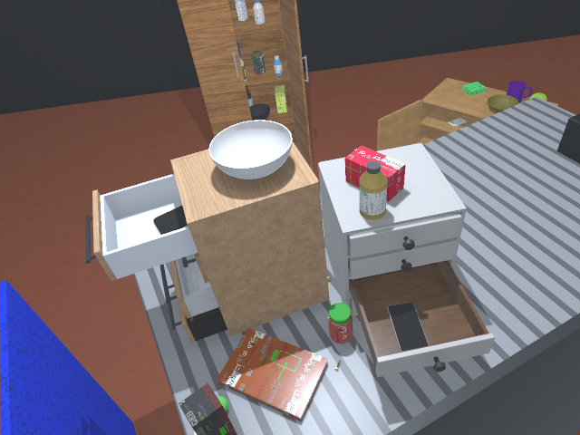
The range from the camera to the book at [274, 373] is 44 inches.
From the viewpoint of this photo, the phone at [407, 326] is 42 inches away.
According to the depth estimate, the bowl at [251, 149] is 42 inches from the camera.
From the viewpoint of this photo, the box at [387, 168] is 40 inches away.
